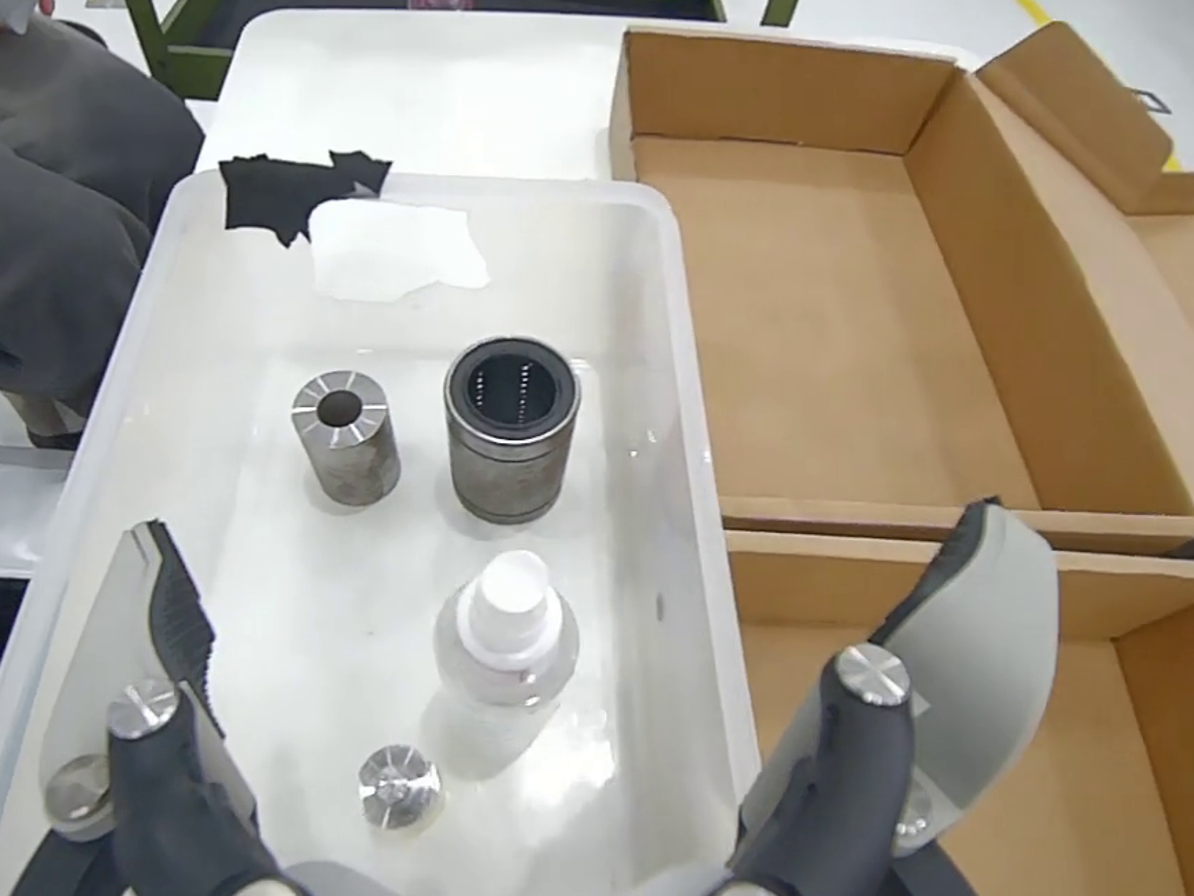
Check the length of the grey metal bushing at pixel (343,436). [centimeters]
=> 6.1
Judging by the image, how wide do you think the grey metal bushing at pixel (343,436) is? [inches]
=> 1.4
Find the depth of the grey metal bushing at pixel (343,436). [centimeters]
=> 25.9
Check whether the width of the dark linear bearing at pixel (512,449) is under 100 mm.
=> Yes.
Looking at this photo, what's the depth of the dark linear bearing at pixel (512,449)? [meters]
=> 0.240
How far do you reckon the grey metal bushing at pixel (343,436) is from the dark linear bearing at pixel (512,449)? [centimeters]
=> 7.0
